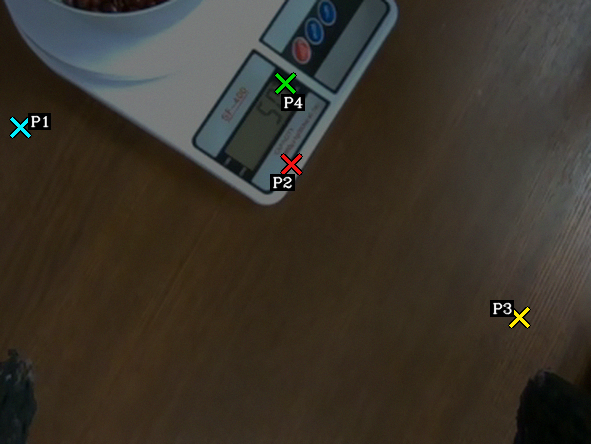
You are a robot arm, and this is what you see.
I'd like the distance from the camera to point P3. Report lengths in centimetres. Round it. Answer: 33 cm.
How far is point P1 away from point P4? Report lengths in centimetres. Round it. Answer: 16 cm.
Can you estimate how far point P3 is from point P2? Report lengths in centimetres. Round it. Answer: 17 cm.
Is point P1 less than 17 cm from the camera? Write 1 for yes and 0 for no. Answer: 0
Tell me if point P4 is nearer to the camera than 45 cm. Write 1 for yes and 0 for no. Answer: 1
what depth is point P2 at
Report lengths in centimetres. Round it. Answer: 31 cm.
